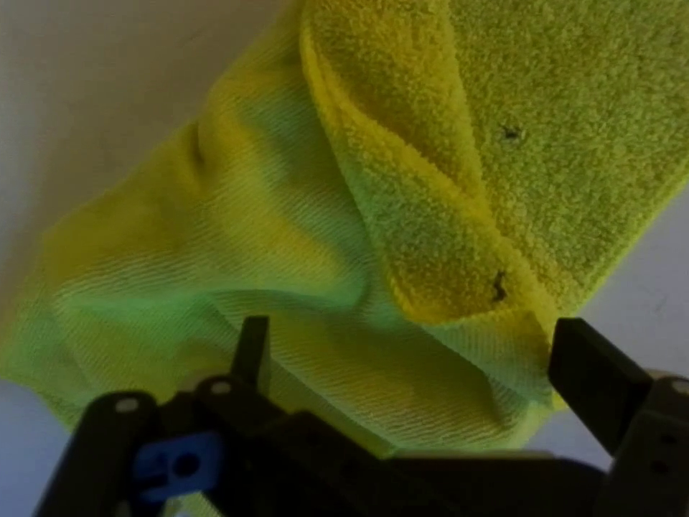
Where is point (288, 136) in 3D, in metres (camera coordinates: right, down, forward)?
(-0.020, -0.043, 0.182)

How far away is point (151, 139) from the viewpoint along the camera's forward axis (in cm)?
22.4

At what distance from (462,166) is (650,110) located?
0.214ft

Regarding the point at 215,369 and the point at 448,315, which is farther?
the point at 215,369

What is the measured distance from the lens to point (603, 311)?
0.196 metres

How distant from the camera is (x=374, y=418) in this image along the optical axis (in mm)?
190

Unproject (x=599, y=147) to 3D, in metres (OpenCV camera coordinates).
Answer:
(0.086, -0.038, 0.185)

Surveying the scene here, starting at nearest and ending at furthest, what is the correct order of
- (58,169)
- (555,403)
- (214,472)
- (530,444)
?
(214,472) < (555,403) < (530,444) < (58,169)

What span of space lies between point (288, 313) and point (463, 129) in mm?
91

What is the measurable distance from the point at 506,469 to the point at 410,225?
91 mm

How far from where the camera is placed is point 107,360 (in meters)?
0.208

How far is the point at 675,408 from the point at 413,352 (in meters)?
0.093

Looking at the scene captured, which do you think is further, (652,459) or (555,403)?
(555,403)

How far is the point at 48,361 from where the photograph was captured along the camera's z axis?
8.82 inches

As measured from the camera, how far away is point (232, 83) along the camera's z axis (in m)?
0.187

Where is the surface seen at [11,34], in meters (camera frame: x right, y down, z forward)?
(-0.148, -0.100, 0.228)

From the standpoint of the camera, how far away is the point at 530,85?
18.6 centimetres

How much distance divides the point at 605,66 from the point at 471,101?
0.143ft

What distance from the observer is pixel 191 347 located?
0.217 metres

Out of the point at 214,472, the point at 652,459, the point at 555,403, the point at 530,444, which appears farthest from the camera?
the point at 530,444

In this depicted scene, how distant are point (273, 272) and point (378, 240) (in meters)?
0.039

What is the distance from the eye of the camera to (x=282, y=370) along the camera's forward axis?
207 mm

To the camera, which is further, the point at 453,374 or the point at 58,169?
the point at 58,169
